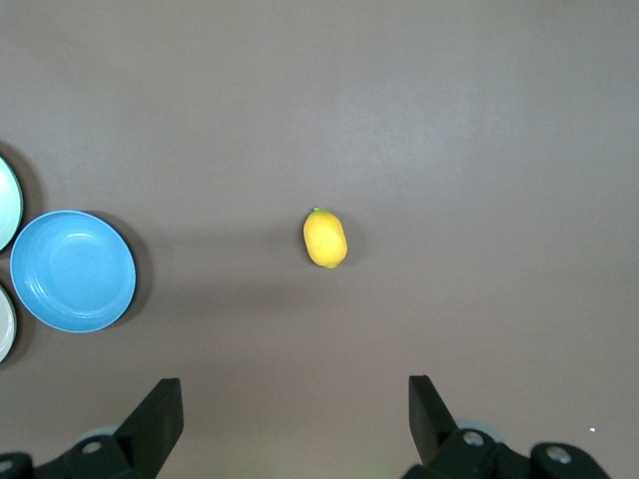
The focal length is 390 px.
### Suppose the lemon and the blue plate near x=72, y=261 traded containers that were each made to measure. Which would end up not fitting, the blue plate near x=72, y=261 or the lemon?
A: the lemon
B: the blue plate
B

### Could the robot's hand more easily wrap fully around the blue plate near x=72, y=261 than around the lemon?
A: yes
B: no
B

